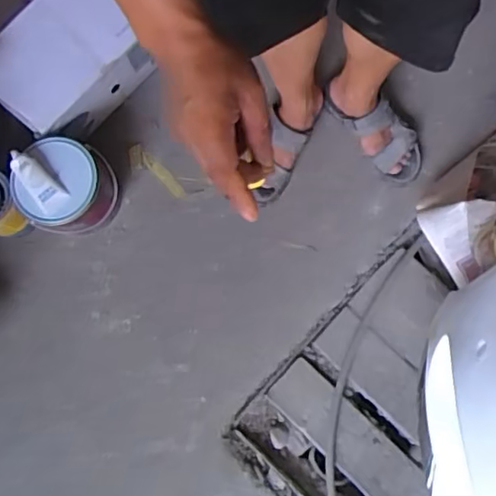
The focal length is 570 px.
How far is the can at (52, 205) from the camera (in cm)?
105.8
